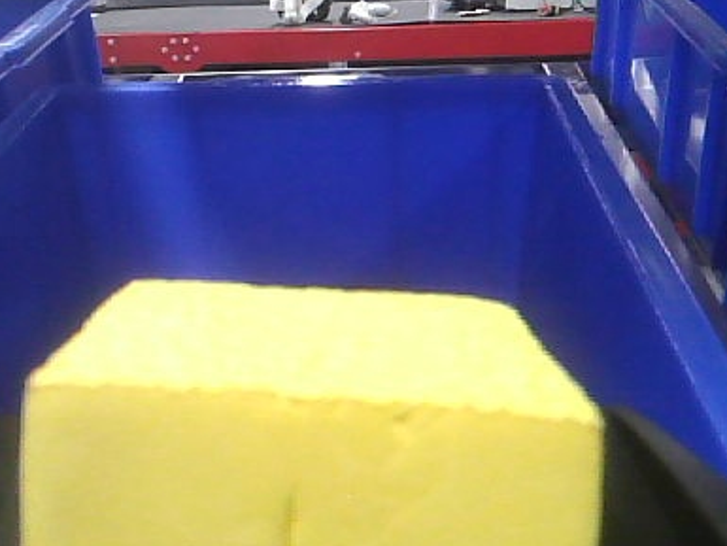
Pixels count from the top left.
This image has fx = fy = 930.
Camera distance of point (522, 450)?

8.1 cm

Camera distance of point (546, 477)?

8.2 cm

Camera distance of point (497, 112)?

62.0 cm

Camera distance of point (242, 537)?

8.1 cm

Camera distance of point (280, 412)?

7.8 cm

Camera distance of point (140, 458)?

8.0 cm

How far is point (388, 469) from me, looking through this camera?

8.0 cm

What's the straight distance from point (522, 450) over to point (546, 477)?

0.3 cm

